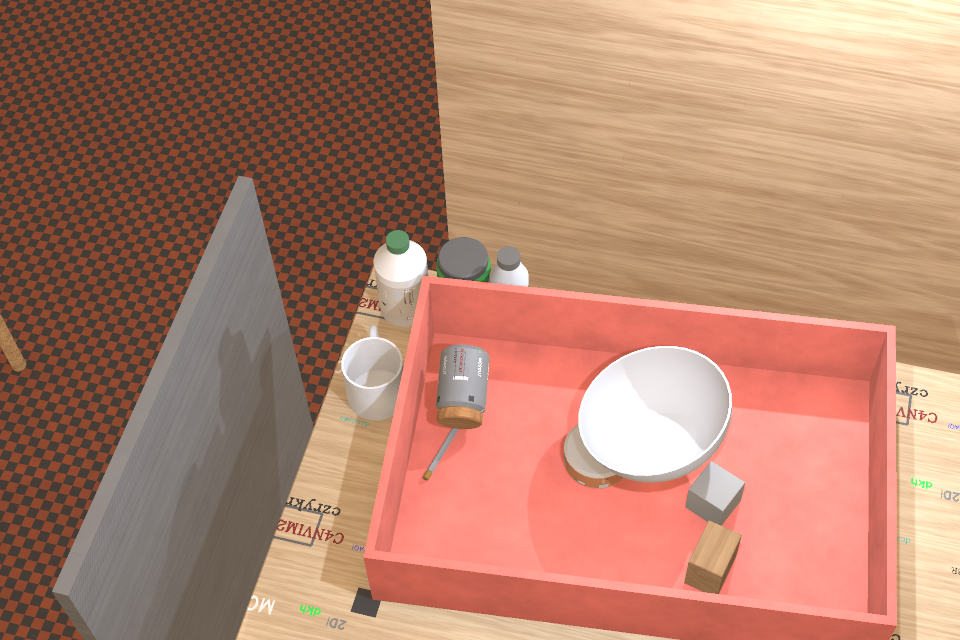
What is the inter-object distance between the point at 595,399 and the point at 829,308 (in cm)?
78.3

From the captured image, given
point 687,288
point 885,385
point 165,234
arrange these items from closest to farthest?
point 885,385 < point 687,288 < point 165,234

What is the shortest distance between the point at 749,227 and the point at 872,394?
20.98 inches

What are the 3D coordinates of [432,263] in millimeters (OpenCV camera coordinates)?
(-98, -117, 3076)

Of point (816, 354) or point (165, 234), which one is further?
point (165, 234)

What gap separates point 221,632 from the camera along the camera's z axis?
7.542 ft

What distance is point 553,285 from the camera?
265.8 cm

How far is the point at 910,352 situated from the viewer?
2547mm

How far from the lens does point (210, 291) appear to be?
1.952 metres

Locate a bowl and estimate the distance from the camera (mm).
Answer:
(656, 413), 1885 mm

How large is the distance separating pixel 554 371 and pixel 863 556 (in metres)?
0.458

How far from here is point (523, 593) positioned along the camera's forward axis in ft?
5.648

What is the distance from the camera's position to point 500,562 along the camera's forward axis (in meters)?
1.824

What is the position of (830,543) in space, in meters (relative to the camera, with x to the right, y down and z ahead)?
(0.430, 0.274, 1.826)

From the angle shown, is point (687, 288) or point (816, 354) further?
point (687, 288)

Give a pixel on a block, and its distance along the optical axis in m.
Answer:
(715, 494), 1.812 m

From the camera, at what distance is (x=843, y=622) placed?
165.5 centimetres

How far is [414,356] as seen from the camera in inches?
73.12

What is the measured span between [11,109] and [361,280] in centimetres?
94.6
